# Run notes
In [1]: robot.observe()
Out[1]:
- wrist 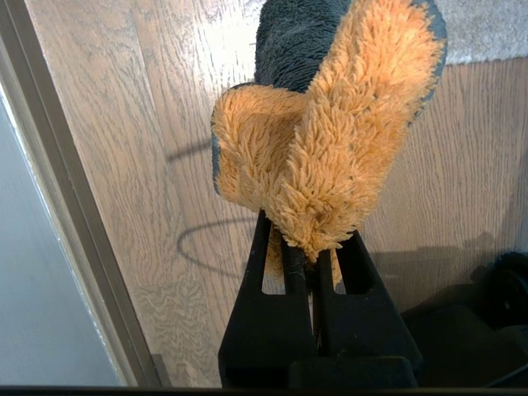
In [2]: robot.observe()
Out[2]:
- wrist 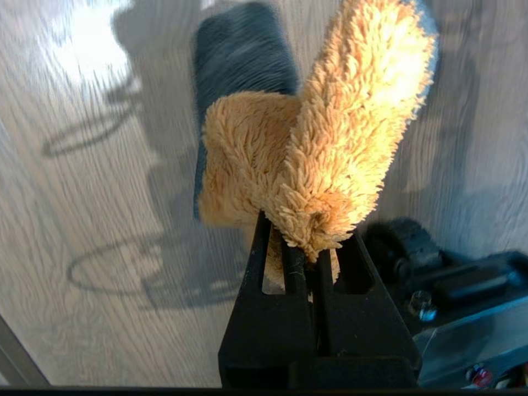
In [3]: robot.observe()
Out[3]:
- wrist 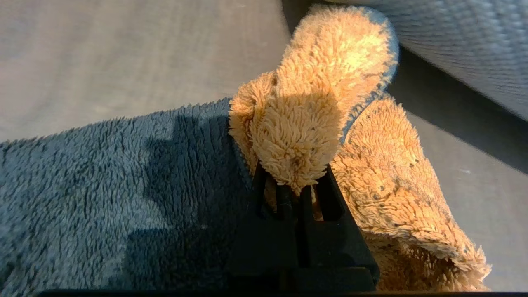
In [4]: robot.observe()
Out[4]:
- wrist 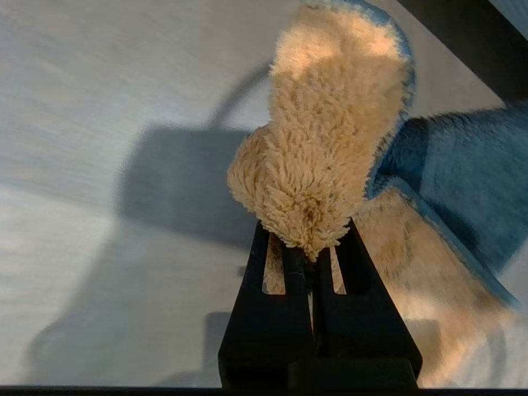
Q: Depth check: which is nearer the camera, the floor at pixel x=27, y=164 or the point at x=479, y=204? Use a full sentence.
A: In this photo, of the floor at pixel x=27, y=164 and the point at x=479, y=204, the one closer to the camera is the point at x=479, y=204.
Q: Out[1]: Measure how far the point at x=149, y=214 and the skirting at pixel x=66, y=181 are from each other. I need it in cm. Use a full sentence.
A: The Euclidean distance from the point at x=149, y=214 to the skirting at pixel x=66, y=181 measures 11.9 cm.
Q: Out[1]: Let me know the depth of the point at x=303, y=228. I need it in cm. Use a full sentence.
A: Measured from the camera, the point at x=303, y=228 is 9.9 cm away.
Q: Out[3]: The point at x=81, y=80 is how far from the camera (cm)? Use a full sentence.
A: The point at x=81, y=80 lies at roughly 12.9 cm from the camera.
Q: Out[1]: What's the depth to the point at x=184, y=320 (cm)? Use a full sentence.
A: The point at x=184, y=320 appears at a camera distance of 63.1 cm.
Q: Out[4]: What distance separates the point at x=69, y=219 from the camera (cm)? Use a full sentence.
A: The distance between the lens and the point at x=69, y=219 is 20.3 cm.
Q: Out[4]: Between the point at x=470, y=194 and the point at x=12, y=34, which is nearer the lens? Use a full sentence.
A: Between the point at x=12, y=34 and the point at x=470, y=194, the one more in the foreground is the point at x=470, y=194.
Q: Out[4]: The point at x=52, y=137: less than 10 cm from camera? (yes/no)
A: No.
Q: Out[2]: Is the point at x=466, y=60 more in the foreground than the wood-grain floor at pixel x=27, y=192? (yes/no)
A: No.
